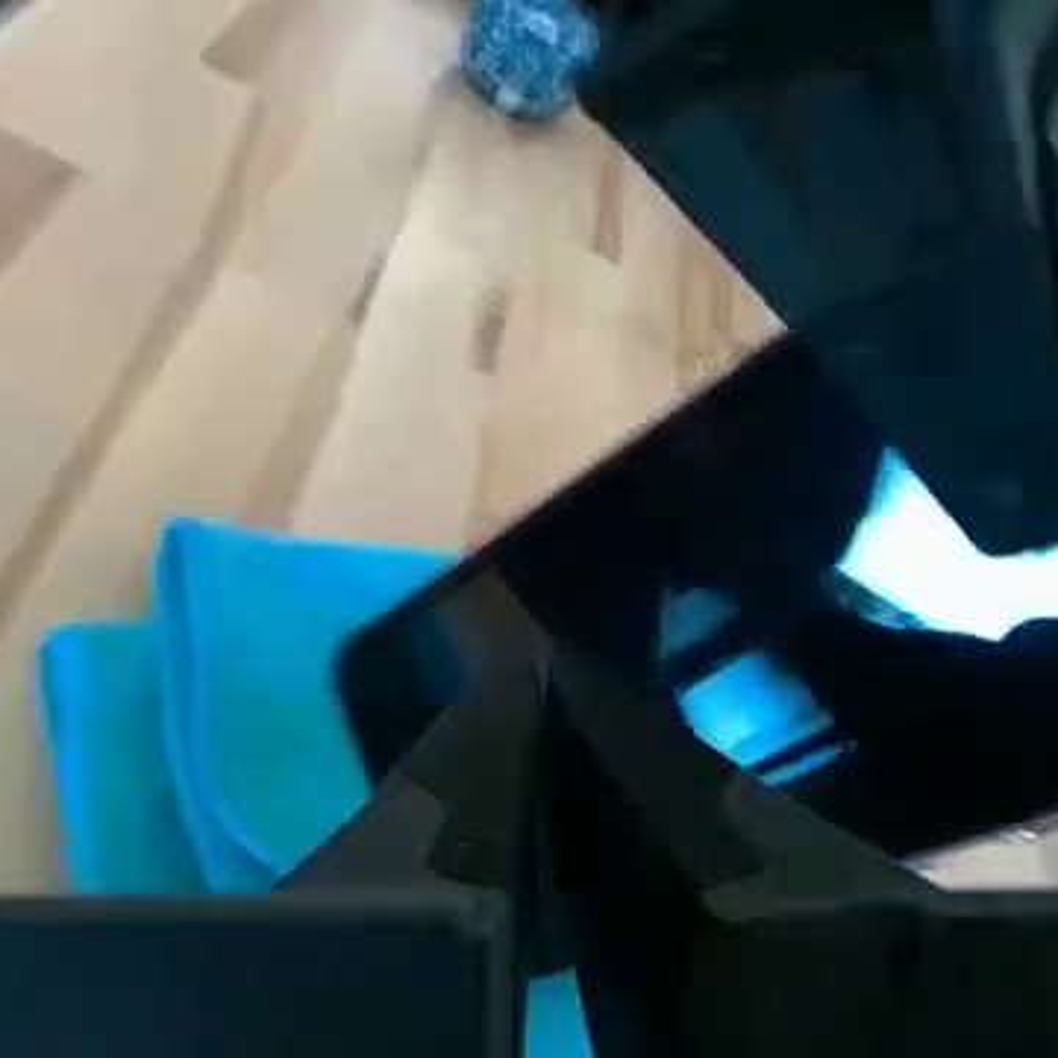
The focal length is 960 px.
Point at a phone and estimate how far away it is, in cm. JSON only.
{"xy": [959, 689], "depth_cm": 13.1}
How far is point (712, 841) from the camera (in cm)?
6.3
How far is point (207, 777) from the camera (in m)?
0.178
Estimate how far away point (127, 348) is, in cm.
24.4
